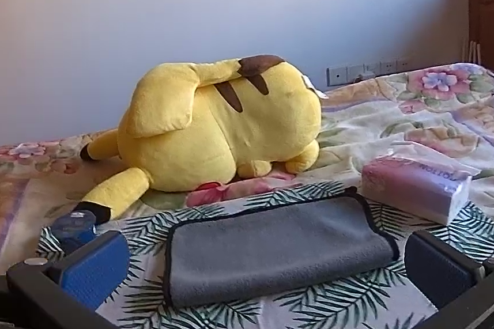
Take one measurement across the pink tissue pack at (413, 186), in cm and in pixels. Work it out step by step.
Physical size ≈ 7.7 cm
Edge pixels: (405, 211), (423, 161)
Size in pixels = √((423 - 405)² + (211 - 161)²) = 53 px
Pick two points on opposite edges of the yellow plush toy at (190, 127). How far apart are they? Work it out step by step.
Physical size ≈ 21.9 cm
Edge pixels: (174, 63), (205, 183)
Size in pixels = √((205 - 174)² + (183 - 63)²) = 124 px
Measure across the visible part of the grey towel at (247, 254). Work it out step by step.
Physical size ≈ 28.3 cm
Edge pixels: (165, 271), (376, 228)
Size in pixels = √((376 - 165)² + (271 - 228)²) = 215 px
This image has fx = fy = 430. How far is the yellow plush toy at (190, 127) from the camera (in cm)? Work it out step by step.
Distance = focal length · physical size / size in pixels = 430 · 21.9 / 124 = 75.9 cm
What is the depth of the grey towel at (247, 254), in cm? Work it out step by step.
Distance = focal length · physical size / size in pixels = 430 · 28.3 / 215 = 56.6 cm
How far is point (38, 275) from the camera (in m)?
0.085
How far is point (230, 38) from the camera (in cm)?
171.0
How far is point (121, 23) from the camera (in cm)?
159.3
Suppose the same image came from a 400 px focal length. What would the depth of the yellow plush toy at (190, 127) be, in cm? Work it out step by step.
Distance = focal length · physical size / size in pixels = 400 · 21.9 / 124 = 70.6 cm
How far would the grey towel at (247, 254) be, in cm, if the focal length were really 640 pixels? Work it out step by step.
Distance = focal length · physical size / size in pixels = 640 · 28.3 / 215 = 84.2 cm
